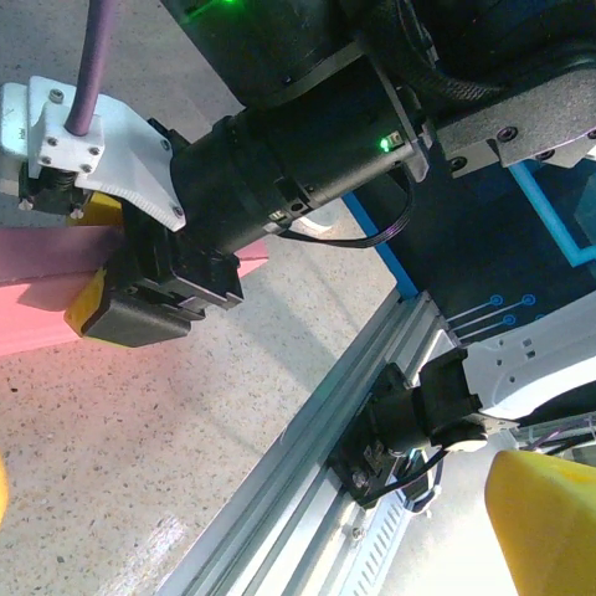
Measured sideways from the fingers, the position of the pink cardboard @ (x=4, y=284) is 0.11 meters left.
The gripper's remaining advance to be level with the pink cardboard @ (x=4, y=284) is 0.12 meters.
